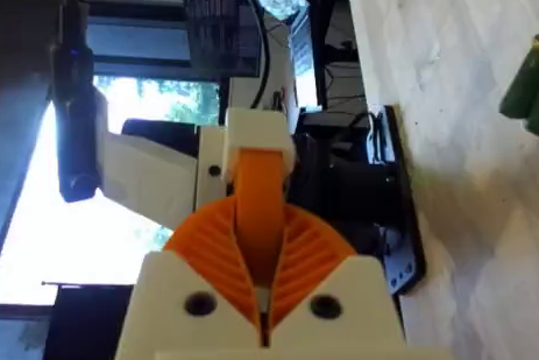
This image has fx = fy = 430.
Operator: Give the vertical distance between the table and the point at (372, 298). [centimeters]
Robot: Around 13.3 centimeters.
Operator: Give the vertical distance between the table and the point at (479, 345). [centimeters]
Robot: Around 0.0 centimeters.
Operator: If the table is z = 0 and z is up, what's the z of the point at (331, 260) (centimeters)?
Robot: Around 14.0 centimeters.
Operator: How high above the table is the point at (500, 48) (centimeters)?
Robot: Around 0.0 centimeters.
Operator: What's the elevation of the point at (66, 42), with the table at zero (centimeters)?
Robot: Around 29.1 centimeters.
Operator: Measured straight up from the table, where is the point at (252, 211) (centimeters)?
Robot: Around 16.2 centimeters.
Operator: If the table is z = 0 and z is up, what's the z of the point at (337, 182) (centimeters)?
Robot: Around 6.9 centimeters.
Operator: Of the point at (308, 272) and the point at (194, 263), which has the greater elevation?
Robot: The point at (194, 263).
